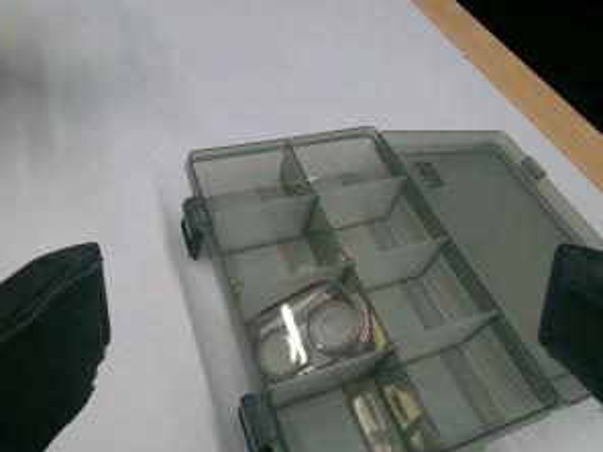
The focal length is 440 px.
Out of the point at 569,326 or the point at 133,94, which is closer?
the point at 569,326

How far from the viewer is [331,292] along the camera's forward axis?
0.223 m

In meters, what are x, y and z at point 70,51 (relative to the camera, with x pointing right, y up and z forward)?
(-0.195, 0.147, 0.364)

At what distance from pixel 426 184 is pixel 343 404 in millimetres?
161

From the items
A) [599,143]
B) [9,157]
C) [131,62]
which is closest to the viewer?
[9,157]

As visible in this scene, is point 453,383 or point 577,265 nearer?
point 577,265

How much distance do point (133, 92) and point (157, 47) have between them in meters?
0.066

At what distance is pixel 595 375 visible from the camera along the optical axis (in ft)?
0.253

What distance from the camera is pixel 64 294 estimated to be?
2.75 inches

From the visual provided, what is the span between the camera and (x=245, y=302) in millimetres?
218

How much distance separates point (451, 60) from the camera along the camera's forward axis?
460 millimetres

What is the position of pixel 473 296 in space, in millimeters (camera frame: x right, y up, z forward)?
(95, -39, 248)

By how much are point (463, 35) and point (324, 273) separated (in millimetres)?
425

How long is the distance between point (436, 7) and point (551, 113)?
0.210 metres

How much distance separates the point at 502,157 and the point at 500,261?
109 millimetres

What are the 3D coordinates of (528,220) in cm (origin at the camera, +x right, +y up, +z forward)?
(16.5, 0.4, 32.7)

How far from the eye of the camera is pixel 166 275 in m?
0.257

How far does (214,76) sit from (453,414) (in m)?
0.310

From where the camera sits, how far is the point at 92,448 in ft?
0.648

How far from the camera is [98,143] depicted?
1.015 ft

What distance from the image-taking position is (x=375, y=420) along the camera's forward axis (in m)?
0.227

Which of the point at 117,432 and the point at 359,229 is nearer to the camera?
the point at 117,432

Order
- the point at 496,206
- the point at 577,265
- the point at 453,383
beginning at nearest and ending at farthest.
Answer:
the point at 577,265 < the point at 453,383 < the point at 496,206
